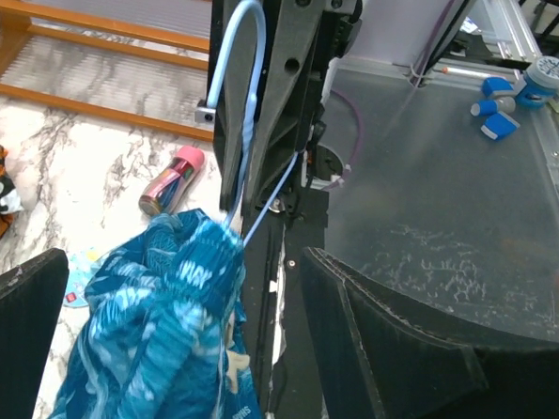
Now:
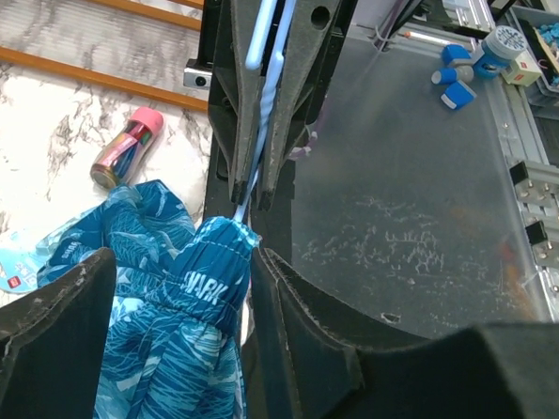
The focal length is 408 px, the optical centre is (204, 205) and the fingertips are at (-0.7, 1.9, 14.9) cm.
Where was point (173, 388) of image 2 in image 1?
[162, 348]
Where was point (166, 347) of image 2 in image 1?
[160, 318]
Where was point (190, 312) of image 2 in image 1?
[181, 293]
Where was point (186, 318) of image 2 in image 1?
[178, 297]
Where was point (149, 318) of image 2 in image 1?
[152, 300]
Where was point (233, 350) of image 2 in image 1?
[216, 329]
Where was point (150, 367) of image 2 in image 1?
[147, 333]
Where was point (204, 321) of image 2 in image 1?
[192, 299]
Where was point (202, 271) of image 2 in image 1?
[193, 261]
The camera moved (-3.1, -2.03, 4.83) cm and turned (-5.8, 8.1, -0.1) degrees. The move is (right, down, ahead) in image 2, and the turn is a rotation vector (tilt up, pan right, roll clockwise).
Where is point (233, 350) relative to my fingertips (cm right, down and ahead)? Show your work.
In image 1: (216, 329)
Lens distortion: small
Corrected for the turn = (216, 329) rotated by (5.8, -8.1, 0.1) degrees = (158, 286)
Parallax in x = 158 - 233 = -75 px
Pixels from centre = 158 - 204 = -46 px
Depth = (focal length * move right - pixels from centre * move ahead) / parallax = (408 * (-3.1) - (-46) * 4.83) / (-75) = (-1264.8 - (-222.18)) / (-75) = -1042.62 / (-75) = 13.9 cm
Right of the camera = (x - centre x) * depth / focal length = (233 - 204) * 13.9 / 408 = 1.0 cm
Down from the camera = (y - centre y) * depth / focal length = (350 - 205) * 13.9 / 408 = 4.9 cm
From the fingertips = (right, down, depth) - fingertips = (1.0, 4.9, 13.9) - (-0.7, 1.9, 14.9) = (1.7, 3.0, -1.0) cm
Between the fingers? maybe
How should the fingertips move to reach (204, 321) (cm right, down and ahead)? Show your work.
In image 1: (192, 299)
Lens distortion: small
Corrected for the turn = (192, 299) rotated by (5.8, -8.1, 0.1) degrees = (134, 257)
Parallax in x = 134 - 204 = -70 px
Pixels from centre = 134 - 204 = -70 px
Depth = (focal length * move right - pixels from centre * move ahead) / parallax = (408 * (-3.1) - (-70) * 4.83) / (-70) = (-1264.8 - (-338.1)) / (-70) = -926.7 / (-70) = 13.2 cm
Right of the camera = (x - centre x) * depth / focal length = (204 - 204) * 13.2 / 408 = 0.0 cm
Down from the camera = (y - centre y) * depth / focal length = (321 - 205) * 13.2 / 408 = 3.8 cm
From the fingertips = (right, down, depth) - fingertips = (0.0, 3.8, 13.2) - (-0.7, 1.9, 14.9) = (0.7, 1.9, -1.7) cm
Between the fingers? maybe
